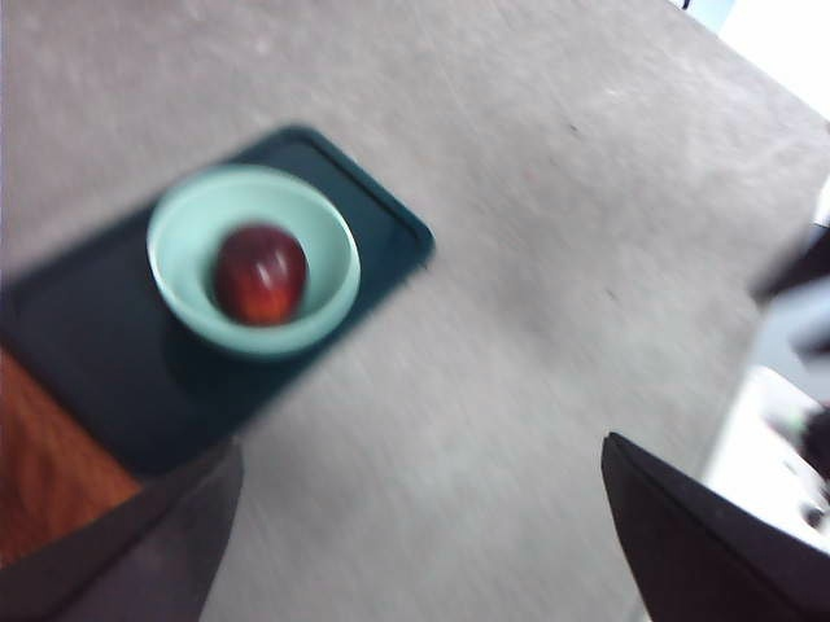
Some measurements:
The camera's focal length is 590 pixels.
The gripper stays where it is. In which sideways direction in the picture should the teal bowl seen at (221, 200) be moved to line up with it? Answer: Right
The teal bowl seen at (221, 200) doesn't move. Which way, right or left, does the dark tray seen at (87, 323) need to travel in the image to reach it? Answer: Right
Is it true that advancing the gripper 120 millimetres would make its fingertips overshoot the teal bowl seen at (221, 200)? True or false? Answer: False
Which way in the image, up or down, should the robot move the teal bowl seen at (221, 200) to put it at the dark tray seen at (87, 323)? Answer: Down
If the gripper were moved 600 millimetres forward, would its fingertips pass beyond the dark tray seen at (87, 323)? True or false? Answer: True
